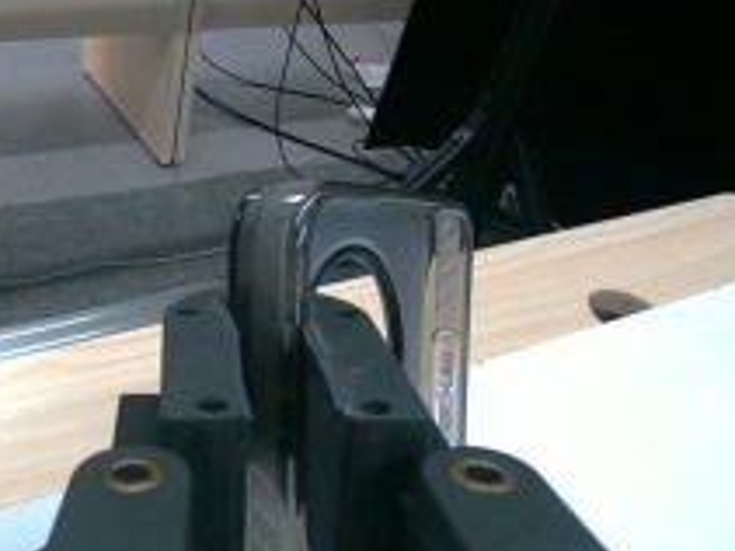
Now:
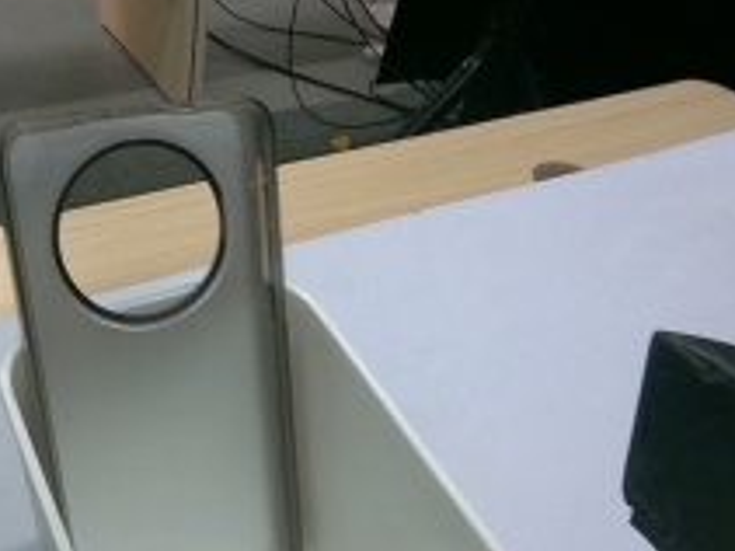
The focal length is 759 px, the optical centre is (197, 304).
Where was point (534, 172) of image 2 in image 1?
[591, 304]
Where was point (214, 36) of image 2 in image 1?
[200, 91]
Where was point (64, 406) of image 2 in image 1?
out of view
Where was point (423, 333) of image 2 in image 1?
hidden
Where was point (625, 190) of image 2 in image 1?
[698, 334]
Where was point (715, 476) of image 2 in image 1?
on the gripper
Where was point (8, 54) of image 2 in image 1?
out of view
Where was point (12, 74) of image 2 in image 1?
out of view
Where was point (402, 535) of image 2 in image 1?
out of view
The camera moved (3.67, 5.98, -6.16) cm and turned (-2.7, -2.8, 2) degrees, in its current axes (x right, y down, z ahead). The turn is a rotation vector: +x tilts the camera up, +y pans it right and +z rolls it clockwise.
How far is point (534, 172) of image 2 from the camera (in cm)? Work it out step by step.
Same point in image 1: (591, 304)
Lens distortion: small
Corrected for the turn = (591, 304) rotated by (2.7, 2.8, -2) degrees = (639, 253)
Parallax in x = 639 - 534 = 105 px
Pixels from centre = 639 - 197 = 442 px
Depth = (focal length · move right - pixels from centre · move ahead) / parallax = (759 · 3.67 - 442 · (-6.16)) / 105 = (2785.53 - (-2722.72)) / 105 = 5508.25 / 105 = 52.5 cm
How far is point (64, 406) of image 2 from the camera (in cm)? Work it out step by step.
Same point in image 1: out of view, so can't triangulate
Depth ≈ 21.6 cm
